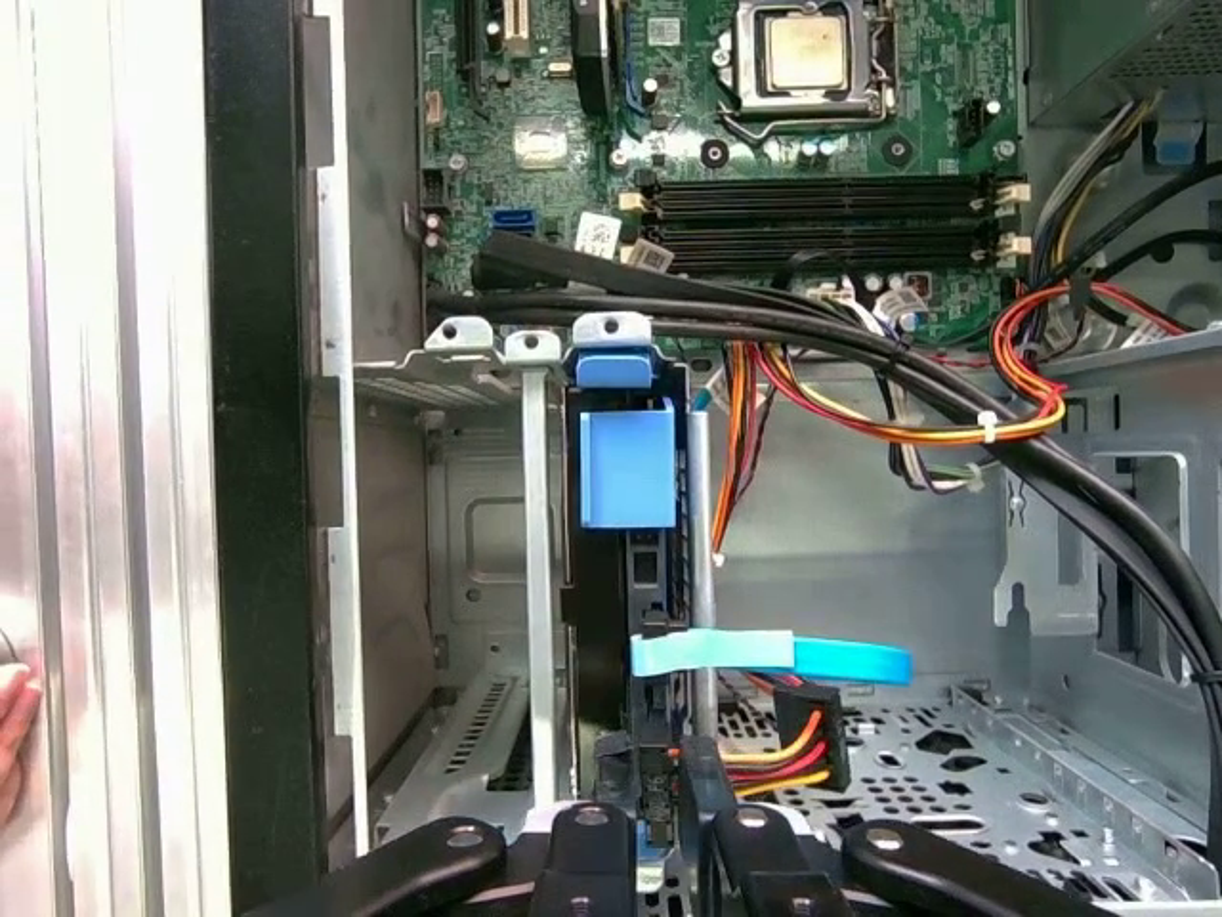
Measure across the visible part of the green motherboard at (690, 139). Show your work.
Physical span ≈ 24.4 cm
Edge pixels: (424, 145), (1018, 133)
Span in pixels = √((1018 - 424)² + (145 - 133)²) = 594 px
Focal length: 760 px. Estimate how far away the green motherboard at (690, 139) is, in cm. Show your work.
Depth = focal length · physical span / span in pixels = 760 · 24.4 / 594 = 31.2 cm
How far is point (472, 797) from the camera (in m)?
0.201
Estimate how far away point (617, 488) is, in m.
0.169
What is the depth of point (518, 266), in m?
0.248
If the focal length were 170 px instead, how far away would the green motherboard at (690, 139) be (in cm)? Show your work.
Depth = focal length · physical span / span in pixels = 170 · 24.4 / 594 = 7.0 cm
